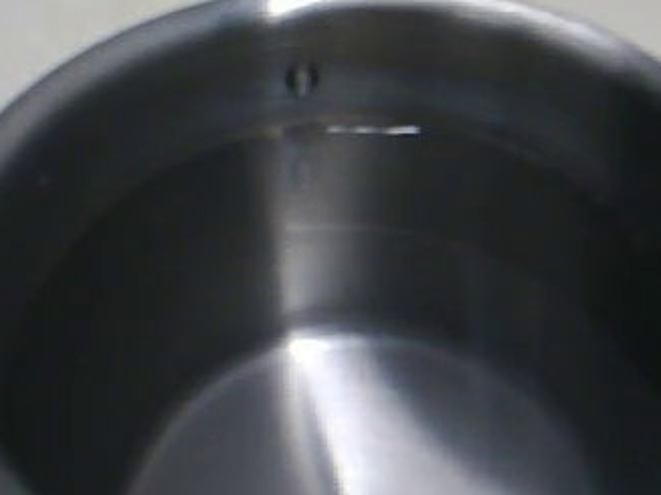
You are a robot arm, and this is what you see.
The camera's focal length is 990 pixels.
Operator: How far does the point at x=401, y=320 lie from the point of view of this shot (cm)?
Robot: 13.3 cm
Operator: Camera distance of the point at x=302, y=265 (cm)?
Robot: 13.0 cm
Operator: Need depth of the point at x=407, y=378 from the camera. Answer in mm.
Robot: 131 mm
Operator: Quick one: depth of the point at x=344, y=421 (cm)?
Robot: 12.9 cm
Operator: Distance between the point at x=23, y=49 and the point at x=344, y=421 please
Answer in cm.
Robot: 19.9 cm
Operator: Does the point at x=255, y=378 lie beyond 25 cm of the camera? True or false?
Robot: false
